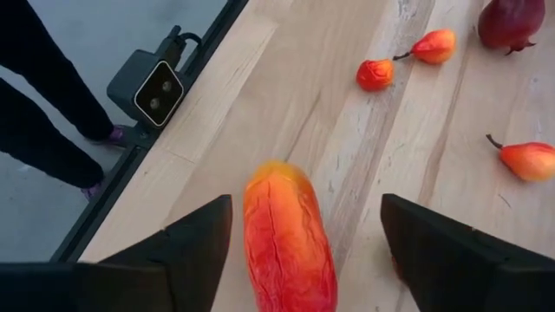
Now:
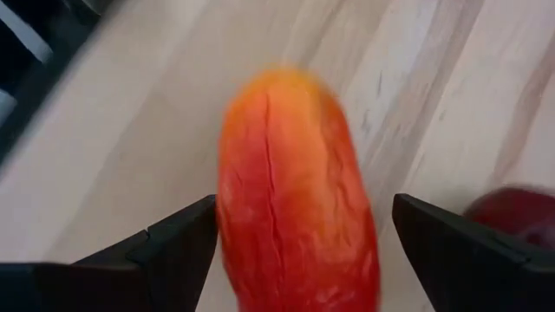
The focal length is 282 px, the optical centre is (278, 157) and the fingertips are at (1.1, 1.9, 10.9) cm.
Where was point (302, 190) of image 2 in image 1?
[289, 232]
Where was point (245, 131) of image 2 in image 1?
[258, 201]
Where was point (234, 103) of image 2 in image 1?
[250, 185]
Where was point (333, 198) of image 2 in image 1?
[306, 235]
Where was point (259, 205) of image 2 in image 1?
[267, 241]
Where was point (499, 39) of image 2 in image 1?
[410, 131]
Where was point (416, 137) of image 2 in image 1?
[363, 196]
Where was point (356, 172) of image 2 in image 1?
[319, 220]
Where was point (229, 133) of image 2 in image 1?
[248, 202]
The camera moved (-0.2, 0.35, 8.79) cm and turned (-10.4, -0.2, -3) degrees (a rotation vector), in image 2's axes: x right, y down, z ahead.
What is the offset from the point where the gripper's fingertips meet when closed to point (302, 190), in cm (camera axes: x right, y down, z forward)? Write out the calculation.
Same point in image 1: (289, 232)
Lens distortion: small
Without the rotation = (289, 232) rotated by (10.4, 0.2, 3) degrees = (287, 180)
Shift in x = 287 - 302 = -15 px
Pixels from centre = 287 - 278 = 9 px
Depth = (focal length * move right - pixels from centre * move ahead) / shift = (282 * (-0.2) - 9 * 8.79) / (-15) = (-56.4 - 79.11) / (-15) = -135.51 / (-15) = 9.0 cm
Right of the camera = (x - centre x) * depth / focal length = (302 - 278) * 9.0 / 282 = 0.8 cm
Down from the camera = (y - centre y) * depth / focal length = (190 - 157) * 9.0 / 282 = 1.1 cm
Offset = (right, down, depth) - fingertips = (0.8, 1.1, 9.0) - (1.1, 1.9, 10.9) = (-0.3, -0.8, -1.9) cm
Is that point where the fingertips would close? maybe
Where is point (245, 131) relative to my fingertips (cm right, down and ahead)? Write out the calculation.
Same point in image 1: (258, 201)
Lens distortion: small
Without the rotation = (258, 201) rotated by (10.4, 0.2, 3) degrees = (258, 148)
Shift in y = 148 - 131 = 17 px
Pixels from centre = 148 - 157 = -9 px
Depth = (focal length * move down - pixels from centre * move ahead) / shift = (282 * 0.35 - (-9) * 8.79) / 17 = (98.7 - (-79.11)) / 17 = 177.81 / 17 = 10.5 cm
Right of the camera = (x - centre x) * depth / focal length = (245 - 278) * 10.5 / 282 = -1.2 cm
Down from the camera = (y - centre y) * depth / focal length = (131 - 157) * 10.5 / 282 = -1.0 cm
Offset = (right, down, depth) - fingertips = (-1.2, -1.0, 10.5) - (1.1, 1.9, 10.9) = (-2.3, -2.9, -0.4) cm
Is that point where the fingertips would close? no
